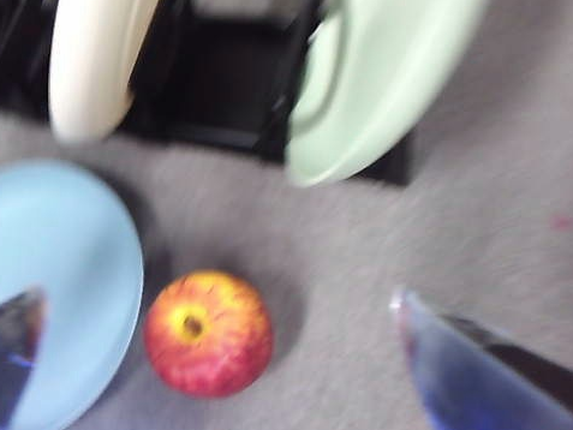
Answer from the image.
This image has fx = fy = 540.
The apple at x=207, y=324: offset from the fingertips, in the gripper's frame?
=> The fingertips will meet the apple at x=207, y=324 after a gripper-frame move of 0.8 centimetres to the left, 9.8 centimetres down and 13.2 centimetres forward.
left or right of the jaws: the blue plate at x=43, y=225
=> Left, that's it.
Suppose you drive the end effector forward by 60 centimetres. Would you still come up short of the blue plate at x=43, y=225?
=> no
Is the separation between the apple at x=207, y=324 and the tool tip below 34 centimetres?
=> yes
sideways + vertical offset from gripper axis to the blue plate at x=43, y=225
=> It's 13.6 centimetres to the left and 9.8 centimetres down.
